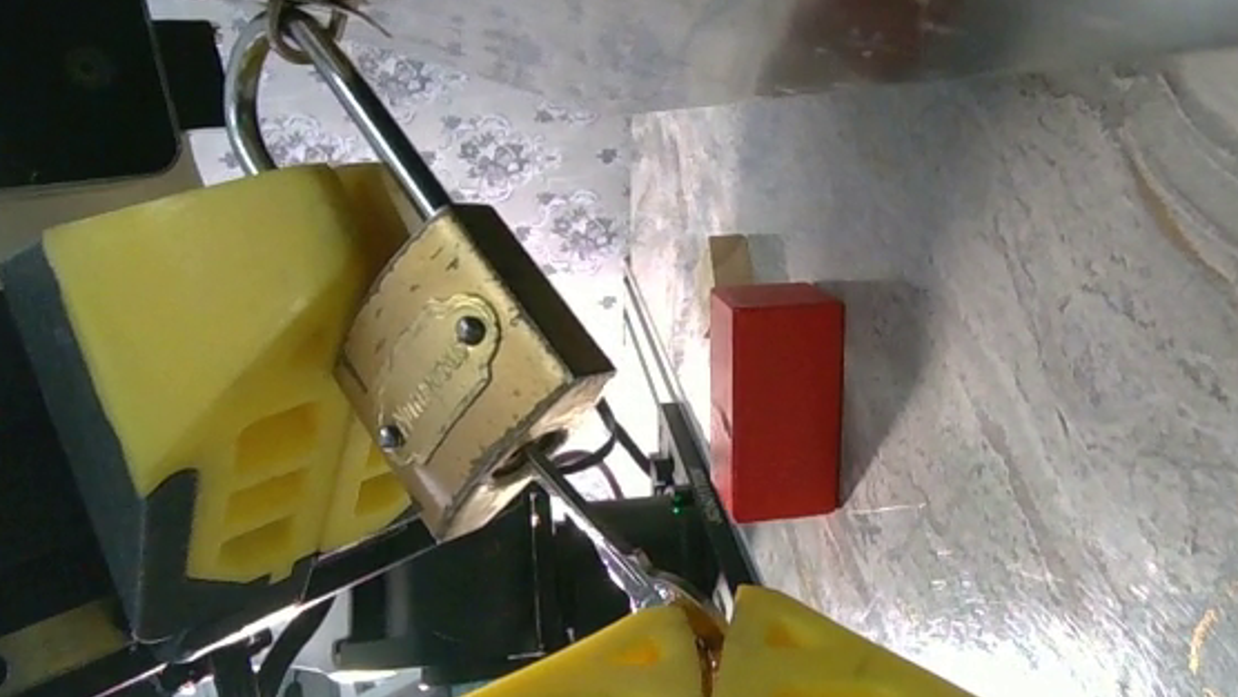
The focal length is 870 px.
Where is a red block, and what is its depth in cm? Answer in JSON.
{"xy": [778, 335], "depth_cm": 22.1}
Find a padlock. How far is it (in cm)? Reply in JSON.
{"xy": [466, 368], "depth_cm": 9.4}
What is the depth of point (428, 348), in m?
0.095
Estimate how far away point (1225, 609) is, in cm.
10.5
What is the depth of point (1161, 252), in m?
0.113
